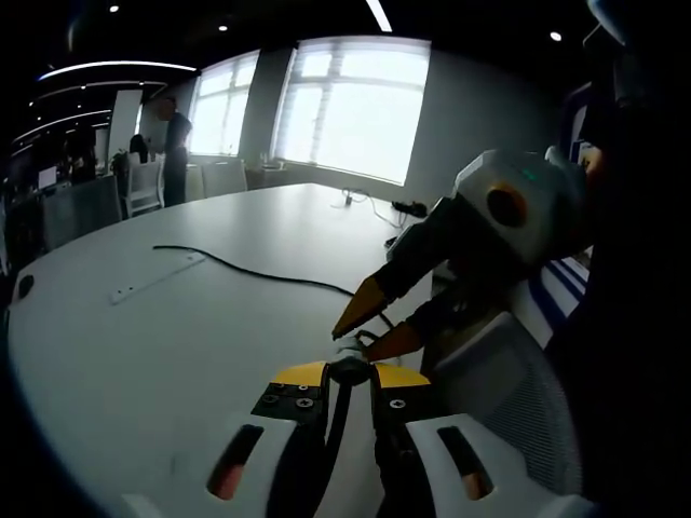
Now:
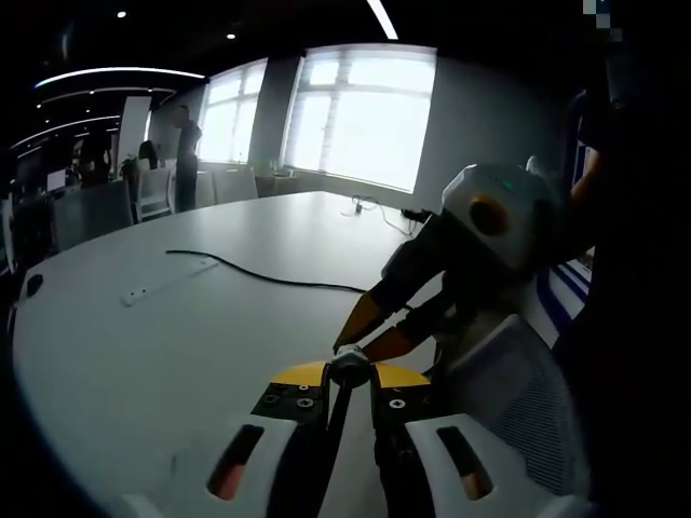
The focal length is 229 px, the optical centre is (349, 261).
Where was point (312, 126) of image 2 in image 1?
[303, 118]
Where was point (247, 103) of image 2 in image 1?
[238, 95]
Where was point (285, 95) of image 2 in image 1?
[276, 87]
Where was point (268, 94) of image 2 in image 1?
[259, 86]
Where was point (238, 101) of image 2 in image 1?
[229, 94]
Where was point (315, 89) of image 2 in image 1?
[307, 80]
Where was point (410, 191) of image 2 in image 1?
[401, 183]
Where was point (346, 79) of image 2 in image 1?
[338, 71]
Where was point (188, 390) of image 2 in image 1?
[178, 390]
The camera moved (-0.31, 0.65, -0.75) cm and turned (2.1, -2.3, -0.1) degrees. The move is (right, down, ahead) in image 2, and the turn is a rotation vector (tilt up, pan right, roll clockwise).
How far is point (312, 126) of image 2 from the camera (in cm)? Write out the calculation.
Same point in image 1: (303, 118)
Lens distortion: too large to triangulate
Depth ≈ 251.4 cm
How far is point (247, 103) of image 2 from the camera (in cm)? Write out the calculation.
Same point in image 1: (238, 95)
Lens distortion: too large to triangulate
Depth ≈ 277.0 cm
